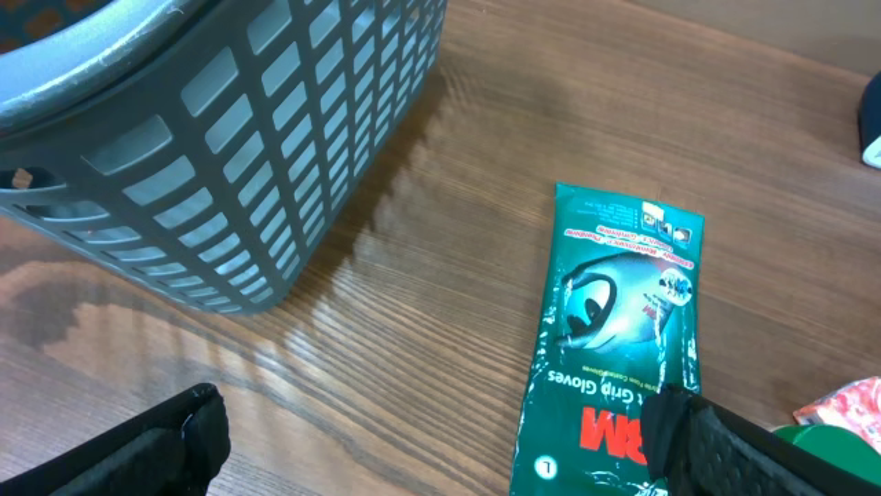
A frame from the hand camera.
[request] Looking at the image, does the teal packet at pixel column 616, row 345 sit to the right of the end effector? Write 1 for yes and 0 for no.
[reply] 1
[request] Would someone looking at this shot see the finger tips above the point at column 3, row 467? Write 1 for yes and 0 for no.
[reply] 1.
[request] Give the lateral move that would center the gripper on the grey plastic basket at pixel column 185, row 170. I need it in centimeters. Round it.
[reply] Looks like 10 centimeters left.
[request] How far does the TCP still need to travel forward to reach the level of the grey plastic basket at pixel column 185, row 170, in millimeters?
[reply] 96 millimeters or so.
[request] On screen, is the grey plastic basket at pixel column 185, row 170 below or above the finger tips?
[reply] The grey plastic basket at pixel column 185, row 170 appears above the finger tips in the image.
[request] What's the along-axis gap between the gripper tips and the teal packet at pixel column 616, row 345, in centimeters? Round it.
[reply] Looks like 21 centimeters.
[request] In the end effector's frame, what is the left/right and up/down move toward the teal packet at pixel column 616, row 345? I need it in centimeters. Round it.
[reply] The gripper should go 14 centimeters right and 15 centimeters down.
